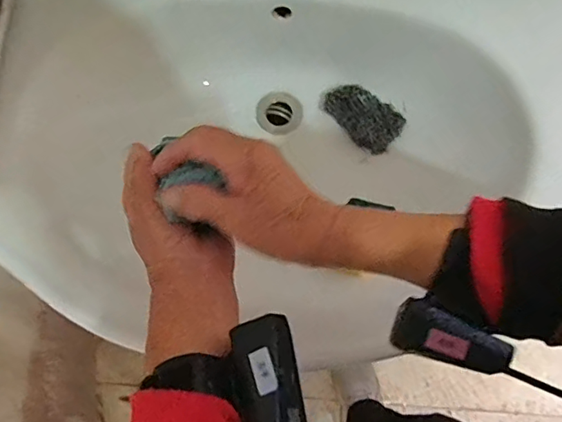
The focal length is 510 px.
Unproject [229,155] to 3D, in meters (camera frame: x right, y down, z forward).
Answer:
(-0.034, -0.037, 0.334)

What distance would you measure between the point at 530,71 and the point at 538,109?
4.4 cm

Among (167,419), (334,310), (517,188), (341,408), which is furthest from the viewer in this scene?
(341,408)

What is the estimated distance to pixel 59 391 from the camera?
1044 millimetres

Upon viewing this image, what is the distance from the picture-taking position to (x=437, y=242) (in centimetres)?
31.9

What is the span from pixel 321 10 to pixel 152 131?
248 millimetres

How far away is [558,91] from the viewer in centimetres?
54.3

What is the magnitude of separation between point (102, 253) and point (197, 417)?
9.92 inches

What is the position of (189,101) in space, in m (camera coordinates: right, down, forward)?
(-0.114, -0.137, 0.628)

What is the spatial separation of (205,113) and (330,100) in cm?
16.2

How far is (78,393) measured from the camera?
1.107m

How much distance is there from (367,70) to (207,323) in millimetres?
418

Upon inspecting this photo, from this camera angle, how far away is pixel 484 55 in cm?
54.3

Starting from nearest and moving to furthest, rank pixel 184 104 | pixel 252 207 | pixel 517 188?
pixel 252 207
pixel 517 188
pixel 184 104

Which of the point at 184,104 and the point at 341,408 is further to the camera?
the point at 341,408

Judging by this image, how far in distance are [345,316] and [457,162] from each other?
233 mm

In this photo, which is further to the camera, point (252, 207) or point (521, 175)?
point (521, 175)

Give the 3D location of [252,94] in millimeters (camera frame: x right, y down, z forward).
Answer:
(-37, -153, 659)

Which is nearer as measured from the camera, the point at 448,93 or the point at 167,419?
the point at 167,419

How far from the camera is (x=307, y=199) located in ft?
1.106

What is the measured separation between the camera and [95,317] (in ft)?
1.512

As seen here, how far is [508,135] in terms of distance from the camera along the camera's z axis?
54.5cm

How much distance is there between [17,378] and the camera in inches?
34.92
